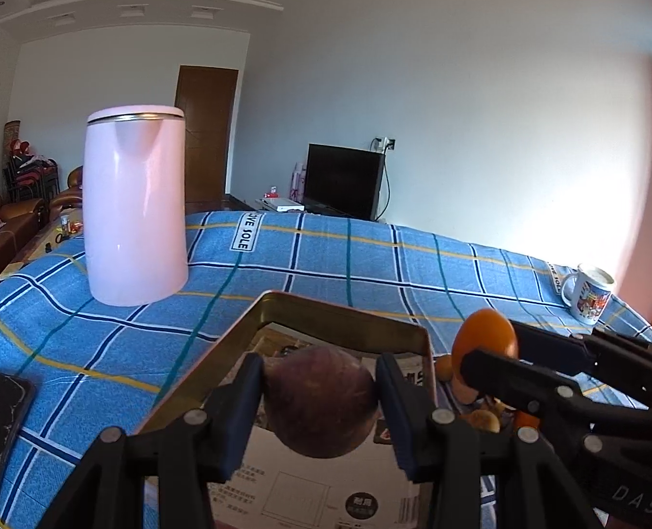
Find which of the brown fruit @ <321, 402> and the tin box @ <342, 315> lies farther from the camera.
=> tin box
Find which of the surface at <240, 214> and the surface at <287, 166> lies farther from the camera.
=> surface at <287, 166>
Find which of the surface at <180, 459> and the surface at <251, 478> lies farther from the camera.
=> surface at <251, 478>
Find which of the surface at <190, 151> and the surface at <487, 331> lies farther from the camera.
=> surface at <190, 151>
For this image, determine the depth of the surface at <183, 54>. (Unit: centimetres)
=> 298.7
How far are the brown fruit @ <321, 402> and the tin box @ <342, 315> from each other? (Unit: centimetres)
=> 16.3
